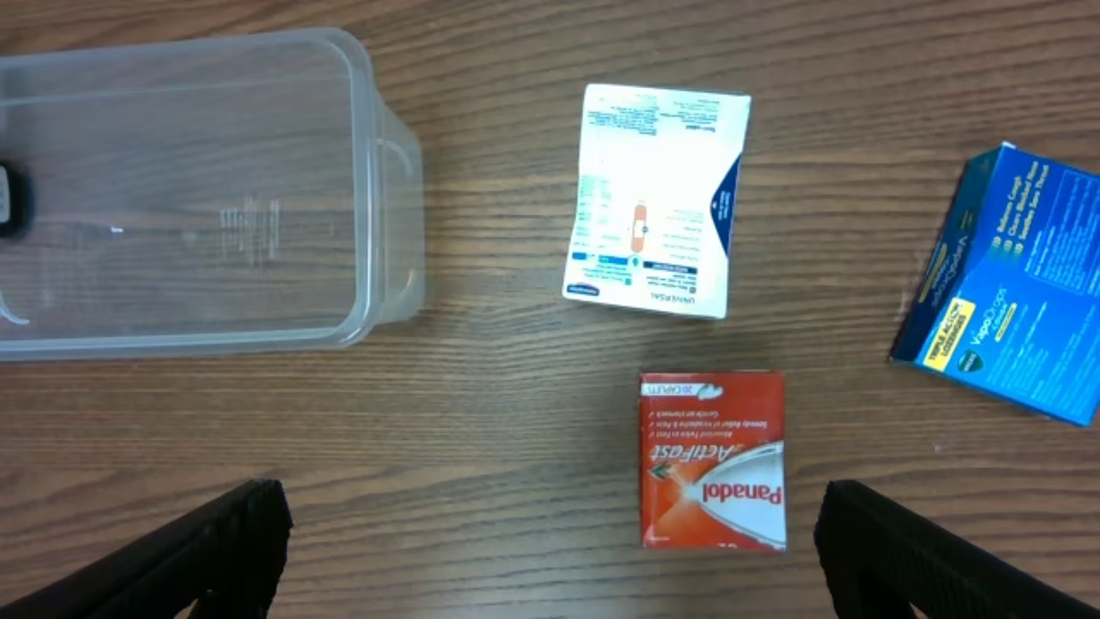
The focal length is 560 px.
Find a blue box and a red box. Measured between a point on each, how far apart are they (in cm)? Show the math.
Blue box: at (1002, 324), depth: about 25.7 cm
Red box: at (712, 413), depth: about 27.5 cm
Offset across the image: about 13.8 cm
Depth offset = 27.5 - 25.7 = 1.8 cm
Distance = sqrt(offset across the image^2 + depth offset^2) = sqrt(13.8^2 + 1.8^2) = 13.9 cm
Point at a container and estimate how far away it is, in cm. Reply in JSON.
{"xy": [212, 157], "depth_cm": 34.2}
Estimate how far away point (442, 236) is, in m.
0.32
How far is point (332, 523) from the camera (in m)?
0.33
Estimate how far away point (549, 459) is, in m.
0.32
